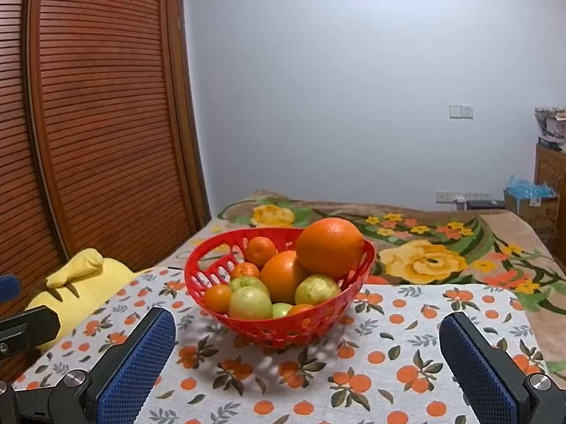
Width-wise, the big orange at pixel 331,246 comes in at 8.5 cm.
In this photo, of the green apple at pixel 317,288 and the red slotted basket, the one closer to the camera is the red slotted basket.
